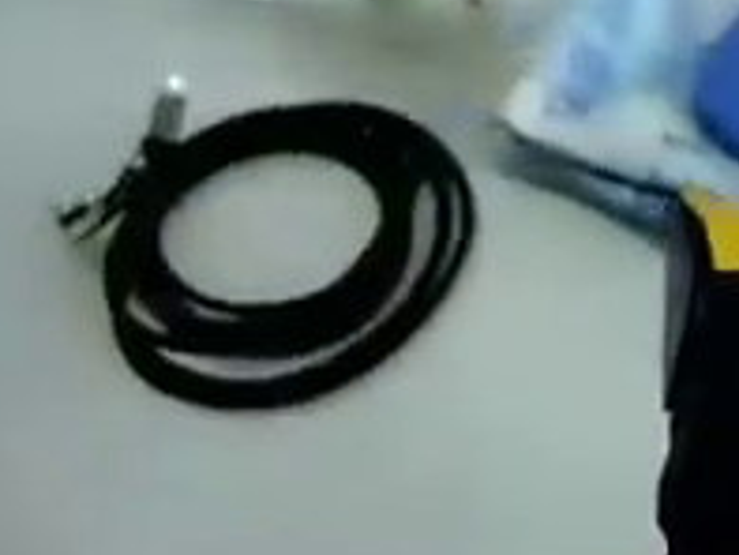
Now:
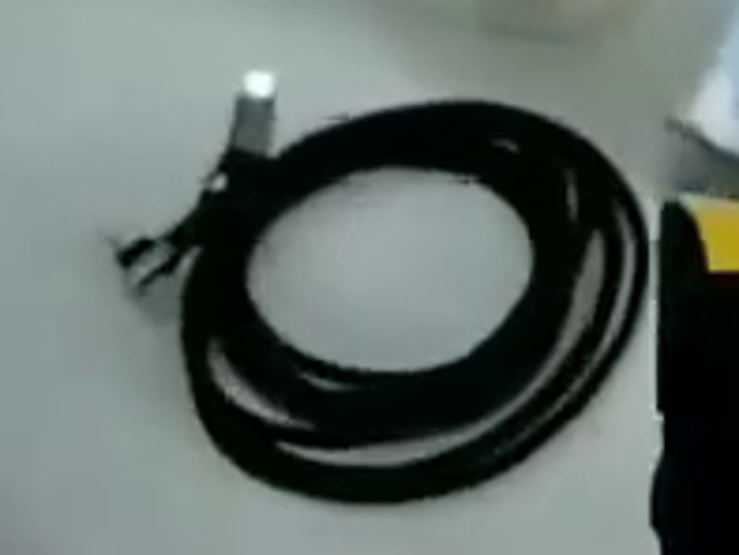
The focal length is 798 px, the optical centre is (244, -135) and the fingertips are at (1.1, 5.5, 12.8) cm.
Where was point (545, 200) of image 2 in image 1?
[390, 174]
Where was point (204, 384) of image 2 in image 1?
[123, 320]
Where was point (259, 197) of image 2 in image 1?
[172, 175]
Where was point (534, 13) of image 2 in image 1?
[396, 30]
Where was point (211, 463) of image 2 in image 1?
[129, 381]
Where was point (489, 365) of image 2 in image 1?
[343, 297]
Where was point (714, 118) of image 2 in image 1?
[524, 113]
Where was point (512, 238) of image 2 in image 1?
[364, 202]
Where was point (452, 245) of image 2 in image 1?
[319, 208]
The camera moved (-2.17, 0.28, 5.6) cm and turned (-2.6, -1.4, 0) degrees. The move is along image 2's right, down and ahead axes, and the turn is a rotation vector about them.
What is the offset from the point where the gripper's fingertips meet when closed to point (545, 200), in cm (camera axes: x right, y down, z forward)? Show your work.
Same point in image 1: (390, 174)
Lens distortion: too large to triangulate
Depth: about 16.6 cm
Right of the camera: about 7.1 cm
Down from the camera: about 7.9 cm
Offset = (right, down, depth) - fingertips = (7.1, 7.9, 16.6) - (1.1, 5.5, 12.8) = (6.0, 2.4, 3.8) cm
Is that point where the fingertips would close? no
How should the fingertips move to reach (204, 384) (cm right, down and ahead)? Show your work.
Same point in image 1: (123, 320)
Lens distortion: too large to triangulate
Depth: about 15.7 cm
Right of the camera: about -0.9 cm
Down from the camera: about 12.1 cm
Offset = (right, down, depth) - fingertips = (-0.9, 12.1, 15.7) - (1.1, 5.5, 12.8) = (-2.0, 6.6, 2.9) cm
Is that point where the fingertips would close? no
